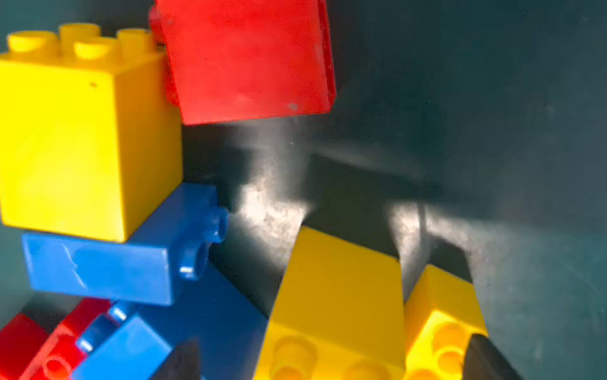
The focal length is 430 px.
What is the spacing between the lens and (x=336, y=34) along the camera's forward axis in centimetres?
10.9

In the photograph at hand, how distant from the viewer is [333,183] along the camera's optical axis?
12.6 cm

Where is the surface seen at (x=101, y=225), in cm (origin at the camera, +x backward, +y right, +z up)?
(-10.5, -4.7, -0.7)

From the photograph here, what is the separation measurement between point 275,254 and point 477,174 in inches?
2.56

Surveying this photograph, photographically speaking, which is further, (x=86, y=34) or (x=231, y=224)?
(x=231, y=224)

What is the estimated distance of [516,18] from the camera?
10.0cm

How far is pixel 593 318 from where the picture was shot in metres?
0.131

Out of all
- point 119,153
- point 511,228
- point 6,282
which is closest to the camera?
point 119,153

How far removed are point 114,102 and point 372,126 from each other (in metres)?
0.065

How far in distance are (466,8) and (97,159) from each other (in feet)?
0.309

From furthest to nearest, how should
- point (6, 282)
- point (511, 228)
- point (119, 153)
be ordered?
point (6, 282)
point (511, 228)
point (119, 153)

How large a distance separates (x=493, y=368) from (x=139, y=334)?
84 mm

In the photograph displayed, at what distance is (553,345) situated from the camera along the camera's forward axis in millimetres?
137

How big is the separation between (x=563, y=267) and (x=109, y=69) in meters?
0.130

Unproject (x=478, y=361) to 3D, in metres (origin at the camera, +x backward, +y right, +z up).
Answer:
(-0.090, 0.035, -0.031)

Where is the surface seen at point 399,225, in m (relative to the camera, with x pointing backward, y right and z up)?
(-0.128, 0.029, -0.009)

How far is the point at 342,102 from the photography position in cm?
11.6

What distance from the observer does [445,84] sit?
11.0 centimetres

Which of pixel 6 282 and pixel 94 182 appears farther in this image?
pixel 6 282

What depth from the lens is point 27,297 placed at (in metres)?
0.163

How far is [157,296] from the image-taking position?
0.363ft

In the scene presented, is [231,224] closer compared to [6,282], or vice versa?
[231,224]

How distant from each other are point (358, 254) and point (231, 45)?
6.7cm
